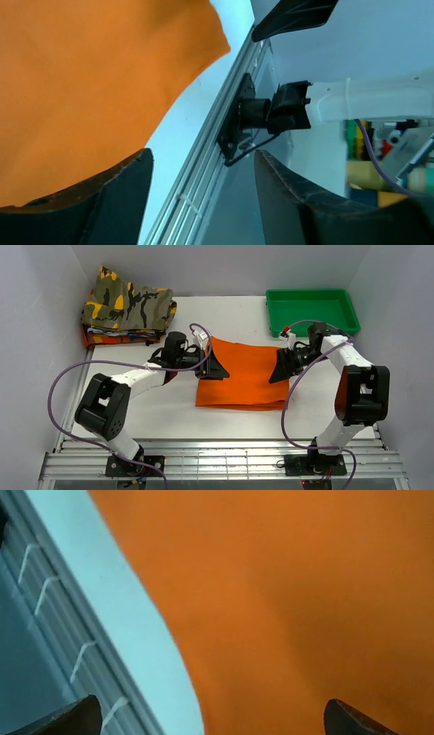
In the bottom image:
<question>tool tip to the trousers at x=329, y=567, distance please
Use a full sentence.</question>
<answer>The Euclidean distance from the gripper fingertips to the trousers at x=329, y=567 is 0.084 metres.</answer>
